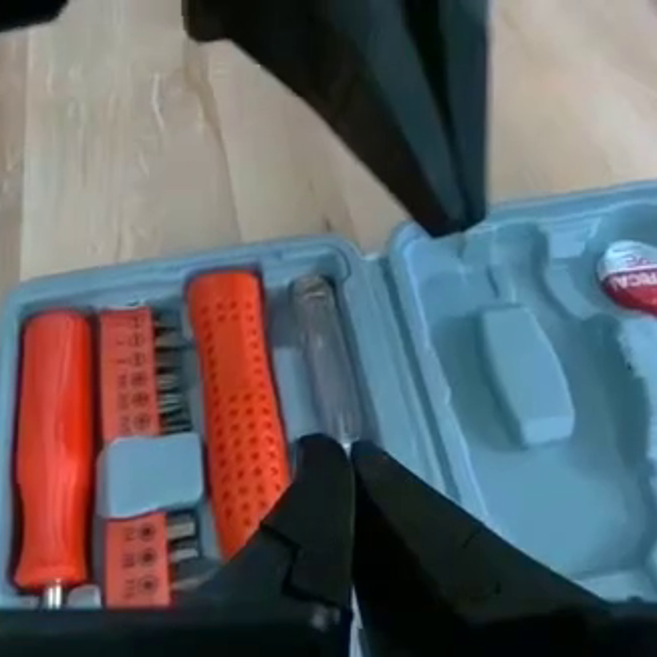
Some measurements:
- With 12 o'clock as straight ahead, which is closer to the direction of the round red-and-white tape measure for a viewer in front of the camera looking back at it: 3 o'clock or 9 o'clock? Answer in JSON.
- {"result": "9 o'clock"}
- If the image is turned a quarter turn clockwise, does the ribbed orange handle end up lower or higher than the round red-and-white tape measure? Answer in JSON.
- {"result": "higher"}
